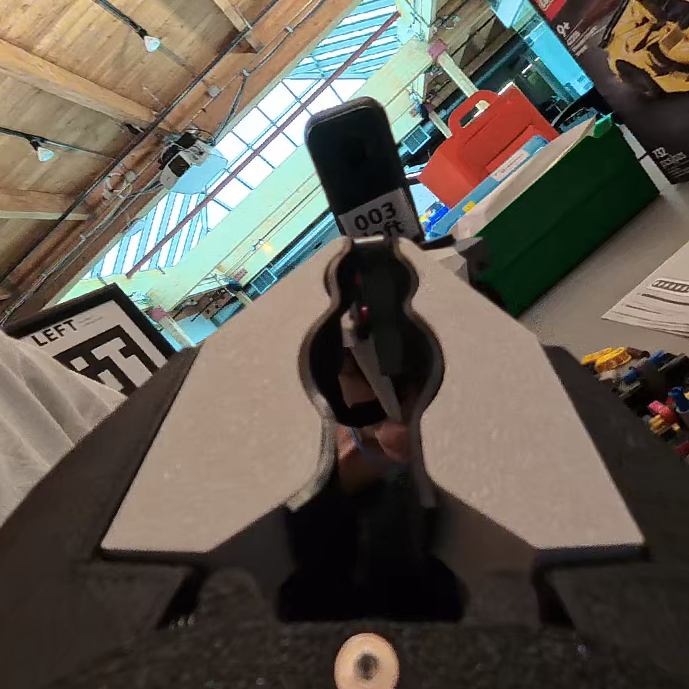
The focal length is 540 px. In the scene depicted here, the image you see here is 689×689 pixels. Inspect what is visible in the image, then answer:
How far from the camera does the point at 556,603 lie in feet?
0.200

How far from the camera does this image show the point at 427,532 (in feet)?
0.250

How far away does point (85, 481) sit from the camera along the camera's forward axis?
7.6 centimetres

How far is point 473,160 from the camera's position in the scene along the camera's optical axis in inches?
56.77

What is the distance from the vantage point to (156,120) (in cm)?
488.2

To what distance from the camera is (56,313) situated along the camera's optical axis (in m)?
0.854

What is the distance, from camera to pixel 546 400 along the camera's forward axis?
8.3 centimetres

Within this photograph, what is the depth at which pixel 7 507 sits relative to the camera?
1.070ft

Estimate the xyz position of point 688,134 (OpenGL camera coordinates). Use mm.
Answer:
(325, 200, -468)

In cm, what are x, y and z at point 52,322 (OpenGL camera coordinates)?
(-43.3, 4.3, -84.2)

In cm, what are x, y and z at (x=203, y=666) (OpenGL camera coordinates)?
(-1.3, -2.9, -5.4)

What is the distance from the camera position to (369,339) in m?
0.169
